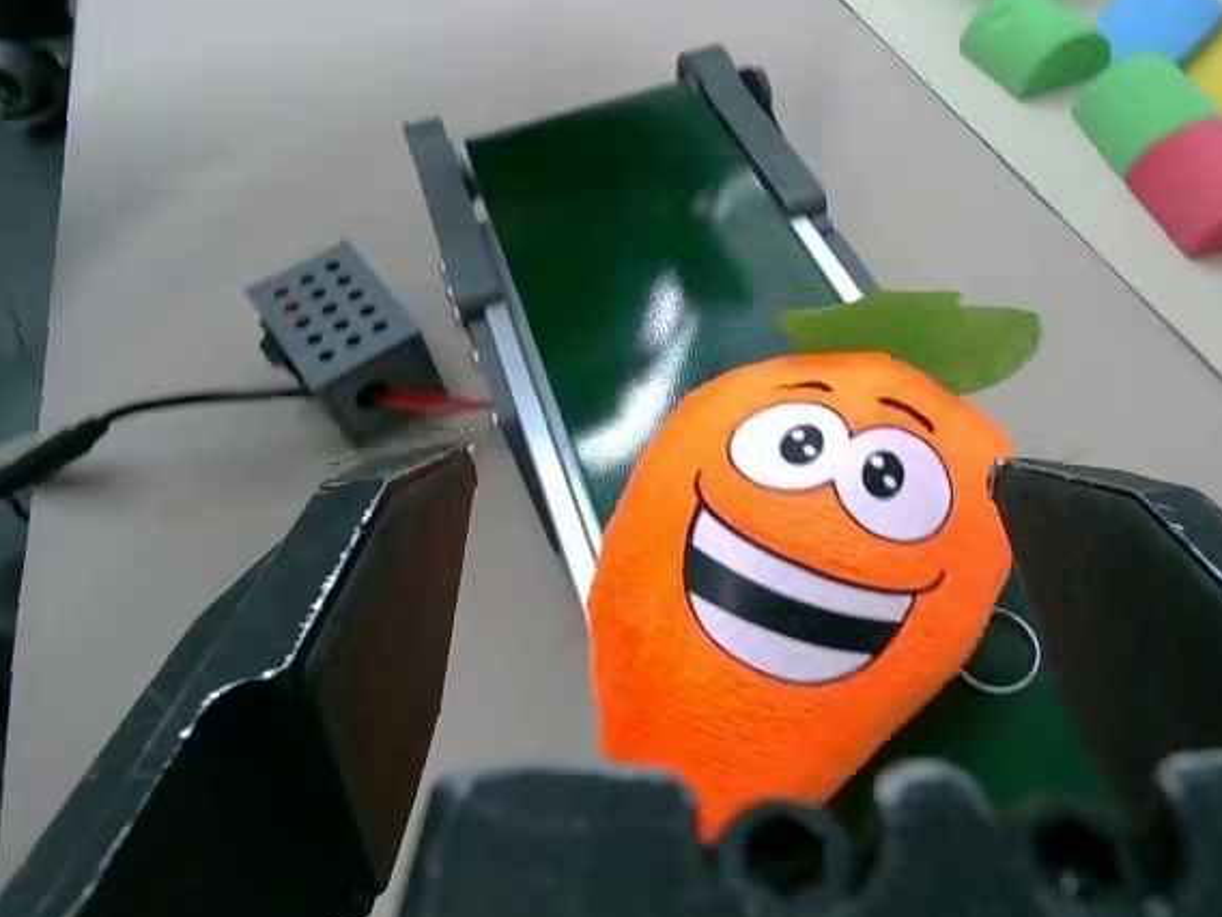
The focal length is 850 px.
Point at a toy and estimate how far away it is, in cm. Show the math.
Pixel: (1025, 37)
Opposite edges: (986, 6), (1078, 80)
Apparent size = sqrt((1078 - 986)^2 + (80 - 6)^2) = 118 px
Physical size: about 5.4 cm
Depth = focal length * physical size / apparent size = 850 * 5.4 / 118 = 38.9 cm
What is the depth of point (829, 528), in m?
0.15
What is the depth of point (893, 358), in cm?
18.0
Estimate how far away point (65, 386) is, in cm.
31.9
